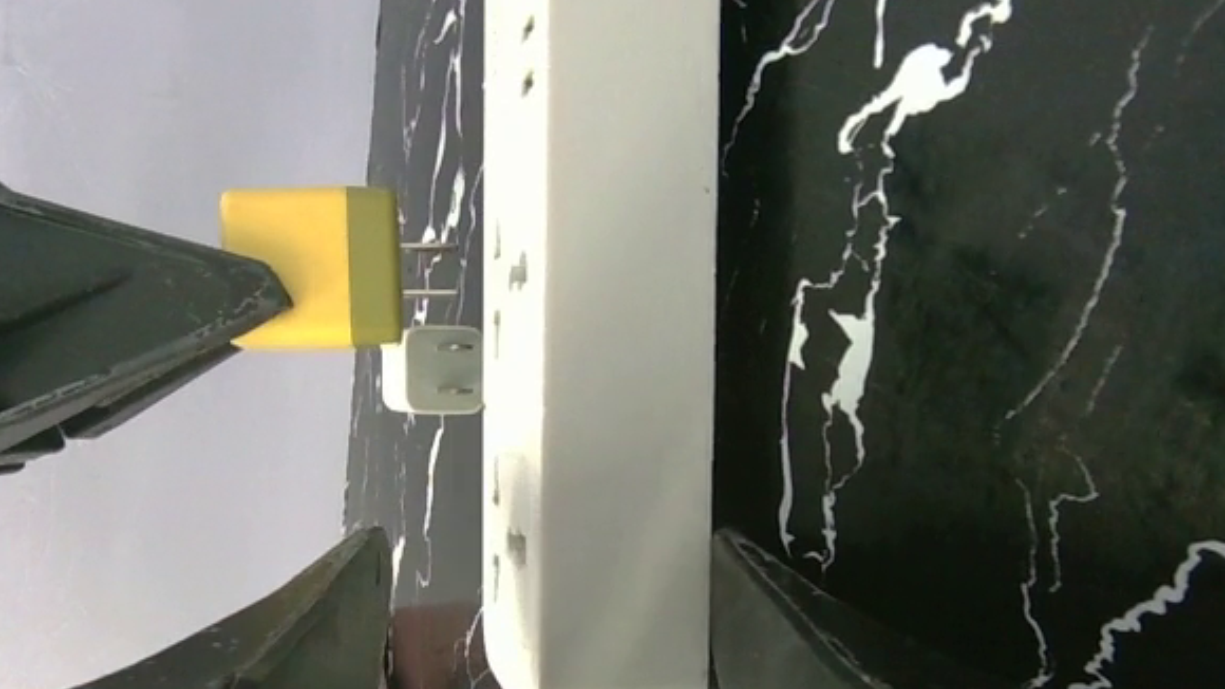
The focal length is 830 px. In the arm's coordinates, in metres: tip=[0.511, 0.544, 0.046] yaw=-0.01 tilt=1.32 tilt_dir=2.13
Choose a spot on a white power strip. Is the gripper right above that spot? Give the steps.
White power strip: at (600, 7)
Spot straight below the gripper: (549, 545)
Error right in the image ≈ 0.027 m
Error up in the image ≈ 0.085 m
Image right, in the arm's axes = (cos(yaw), sin(yaw)) = (cos(-0.01), sin(-0.01)) = (1.000, -0.010)
Image up, in the arm's axes = (-sin(yaw), cos(yaw)) = (0.010, 1.000)
Move = error right · image right + error up · image up = 0.027 · (1.000, -0.010) + 0.085 · (0.010, 1.000) = (0.028, 0.085) m
Goal = tip + move = (0.511, 0.544) + (0.028, 0.085) = (0.539, 0.629) m
Length of the move = √(0.028² + 0.085²) = 0.089 m
Lined up (within 0.02 m)? 0.089 ≥ 0.02, so no
